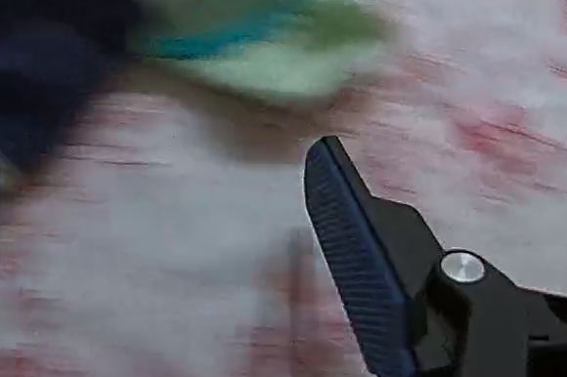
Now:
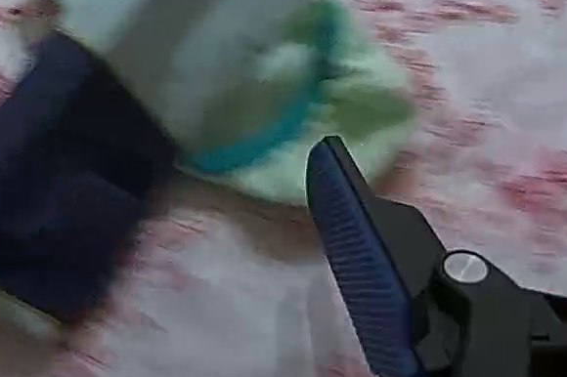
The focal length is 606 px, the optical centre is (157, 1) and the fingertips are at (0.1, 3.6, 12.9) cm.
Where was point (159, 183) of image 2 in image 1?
[119, 63]
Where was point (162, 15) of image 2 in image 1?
out of view
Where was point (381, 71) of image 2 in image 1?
out of view
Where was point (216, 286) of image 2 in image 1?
[169, 172]
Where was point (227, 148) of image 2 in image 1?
[195, 35]
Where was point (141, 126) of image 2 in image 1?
out of view
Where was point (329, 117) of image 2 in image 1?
[299, 28]
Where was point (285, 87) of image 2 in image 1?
out of view
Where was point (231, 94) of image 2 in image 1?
out of view
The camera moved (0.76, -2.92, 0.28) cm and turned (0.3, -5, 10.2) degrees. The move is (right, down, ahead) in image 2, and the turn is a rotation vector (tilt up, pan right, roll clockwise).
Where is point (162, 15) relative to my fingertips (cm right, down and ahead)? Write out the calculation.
Match in image 1: out of view, so can't triangulate
Estimated depth ≈ 15.1 cm
Right of the camera = (x - centre x) · depth / focal length = (162 - 157) · 15.1 / 606 = 0.1 cm
Down from the camera = (y - centre y) · depth / focal length = (15 - 1) · 15.1 / 606 = 0.3 cm
From the fingertips = (right, down, depth) - fingertips = (0.1, 0.3, 15.1) - (0.1, 3.6, 12.9) = (0.0, -3.3, 2.2) cm
Would the fingertips close on that exact spot? no
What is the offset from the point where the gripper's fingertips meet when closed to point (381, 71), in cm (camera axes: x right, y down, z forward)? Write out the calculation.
Match in image 1: out of view, so can't triangulate
Estimated depth ≈ 14.5 cm
Right of the camera ≈ 5.7 cm
Down from the camera ≈ 1.8 cm
From the fingertips = (right, down, depth) - fingertips = (5.7, 1.8, 14.5) - (0.1, 3.6, 12.9) = (5.6, -1.8, 1.6) cm
Would the fingertips close on that exact spot? no
